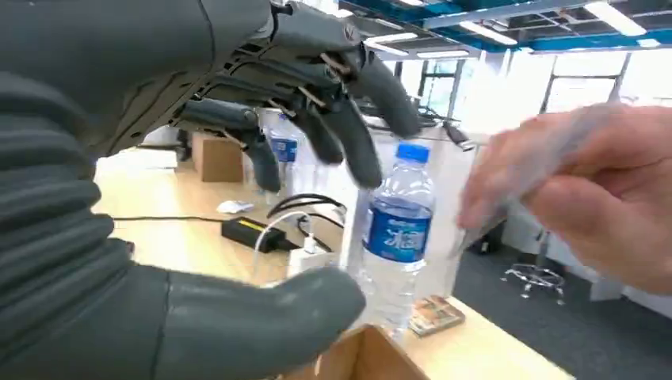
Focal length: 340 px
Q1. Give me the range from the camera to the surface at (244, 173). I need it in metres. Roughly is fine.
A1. 1.02 m

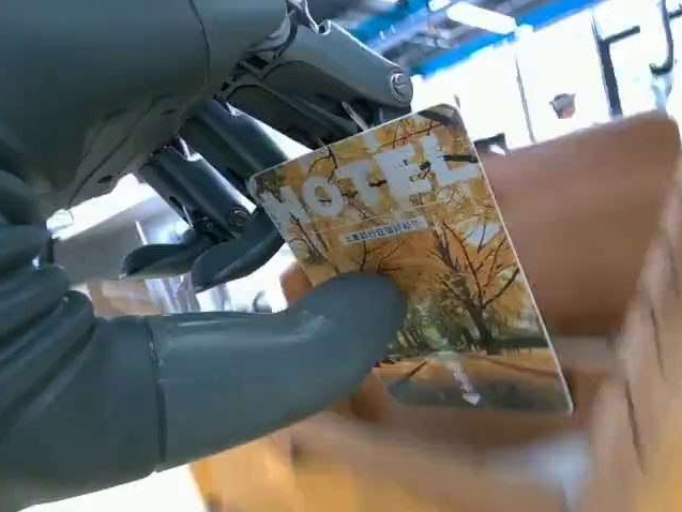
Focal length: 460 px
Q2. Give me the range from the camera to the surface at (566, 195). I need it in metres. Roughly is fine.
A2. 0.20 m

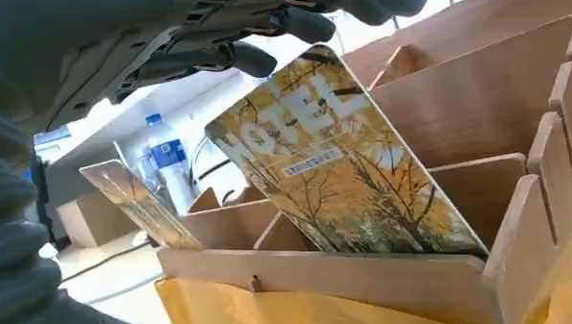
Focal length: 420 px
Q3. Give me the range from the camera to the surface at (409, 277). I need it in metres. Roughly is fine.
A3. 0.10 m

